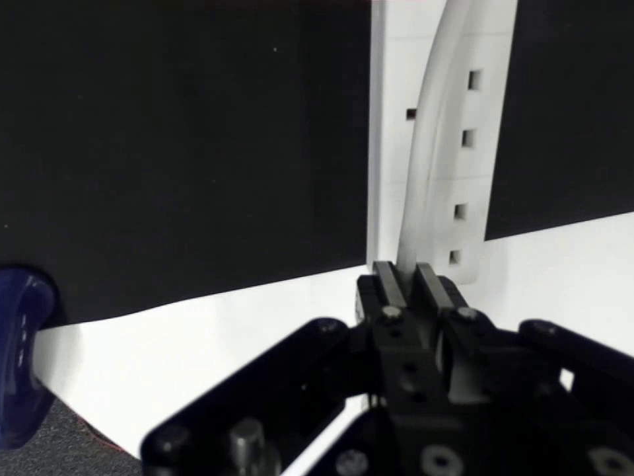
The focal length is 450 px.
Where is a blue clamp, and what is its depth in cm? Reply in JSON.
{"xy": [11, 356], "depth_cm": 20.2}
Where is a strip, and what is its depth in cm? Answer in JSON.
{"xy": [486, 158], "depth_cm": 18.8}
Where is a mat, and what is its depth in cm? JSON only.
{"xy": [162, 146], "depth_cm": 19.0}
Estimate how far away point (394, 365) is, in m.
0.098
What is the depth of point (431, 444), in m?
0.075
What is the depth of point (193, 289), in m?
0.222
